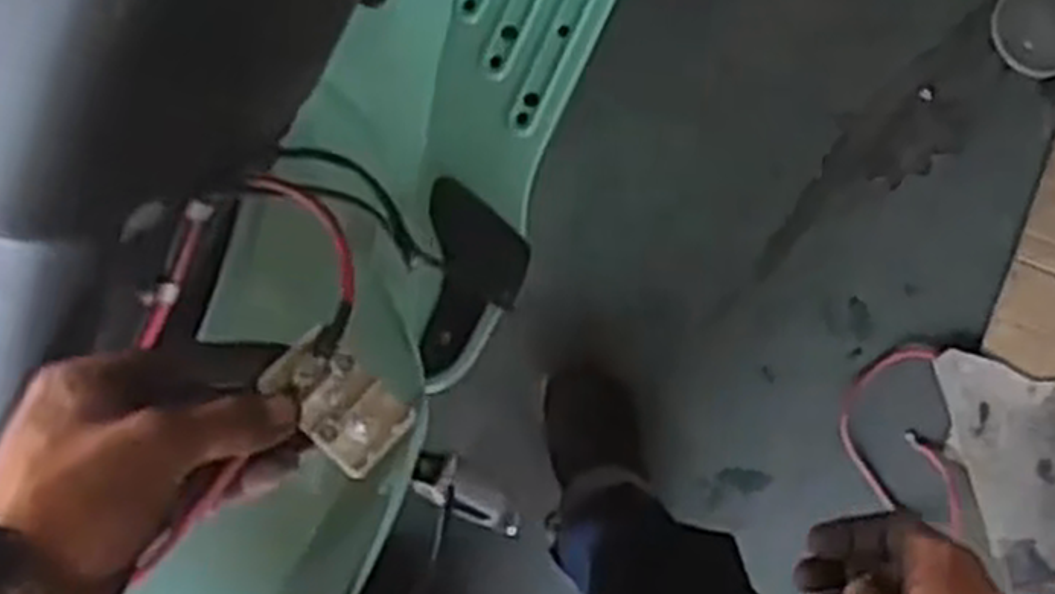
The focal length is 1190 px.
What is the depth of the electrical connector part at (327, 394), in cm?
49.8
